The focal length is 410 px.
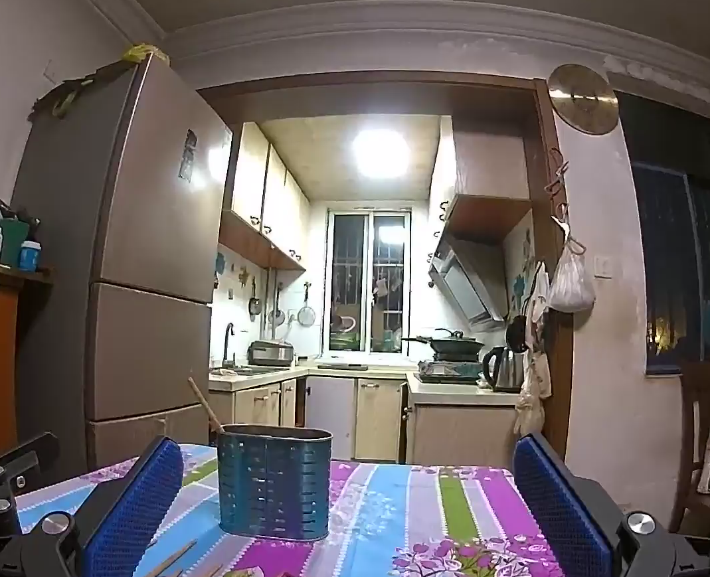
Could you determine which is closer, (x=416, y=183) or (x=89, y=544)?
(x=89, y=544)

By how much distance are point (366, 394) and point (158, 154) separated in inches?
95.81

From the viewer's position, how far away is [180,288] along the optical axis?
47.18 inches

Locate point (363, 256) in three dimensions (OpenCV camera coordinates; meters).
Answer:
(0.081, -0.299, 3.839)

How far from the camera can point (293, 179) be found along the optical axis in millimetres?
3234

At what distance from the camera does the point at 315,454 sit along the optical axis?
0.47 metres

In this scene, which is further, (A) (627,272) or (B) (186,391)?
(A) (627,272)

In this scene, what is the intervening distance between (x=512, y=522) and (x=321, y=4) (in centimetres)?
206.4

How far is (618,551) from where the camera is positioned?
0.193 ft

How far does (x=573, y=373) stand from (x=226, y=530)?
1297 millimetres

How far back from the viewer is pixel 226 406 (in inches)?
68.22

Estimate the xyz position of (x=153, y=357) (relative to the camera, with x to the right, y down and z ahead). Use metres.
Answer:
(-0.573, 0.189, 1.051)

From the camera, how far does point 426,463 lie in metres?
1.60

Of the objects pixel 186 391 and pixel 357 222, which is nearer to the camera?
pixel 186 391

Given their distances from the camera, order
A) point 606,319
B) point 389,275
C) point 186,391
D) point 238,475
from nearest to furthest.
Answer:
1. point 238,475
2. point 186,391
3. point 606,319
4. point 389,275

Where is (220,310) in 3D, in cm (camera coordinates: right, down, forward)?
(-95.3, 14.8, 278.9)

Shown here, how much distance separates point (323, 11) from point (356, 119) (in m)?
0.81

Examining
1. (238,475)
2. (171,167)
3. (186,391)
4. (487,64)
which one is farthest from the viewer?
(487,64)

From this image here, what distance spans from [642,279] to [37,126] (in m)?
2.38

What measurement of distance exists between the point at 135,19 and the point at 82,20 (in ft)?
1.14

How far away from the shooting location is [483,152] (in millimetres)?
1780

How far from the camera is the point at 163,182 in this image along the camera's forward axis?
1.09m

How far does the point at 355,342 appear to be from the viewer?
374.1 centimetres
